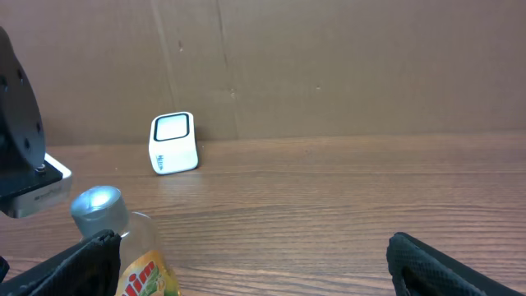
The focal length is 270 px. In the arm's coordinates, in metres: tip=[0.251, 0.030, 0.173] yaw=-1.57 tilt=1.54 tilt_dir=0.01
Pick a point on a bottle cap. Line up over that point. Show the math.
Bottle cap: pixel (97, 210)
Where the gripper would land: below the image
Gap right in the image ≈ -0.116 m
Gap up in the image ≈ 0.072 m
Image right, in the arm's axes = (cos(yaw), sin(yaw)) = (cos(-1.57), sin(-1.57)) = (0.001, -1.000)
Image up, in the arm's axes = (-sin(yaw), cos(yaw)) = (1.000, 0.001)
Move = gap right × image right + gap up × image up = -0.116 × (0.001, -1.000) + 0.072 × (1.000, 0.001) = (0.072, 0.116) m
New position = tip + move = (0.251, 0.030) + (0.072, 0.116) = (0.323, 0.146) m
Distance to move = √(0.072² + 0.116²) = 0.137 m
Already lined up (within 0.02 m)? 0.137 ≥ 0.02, so no
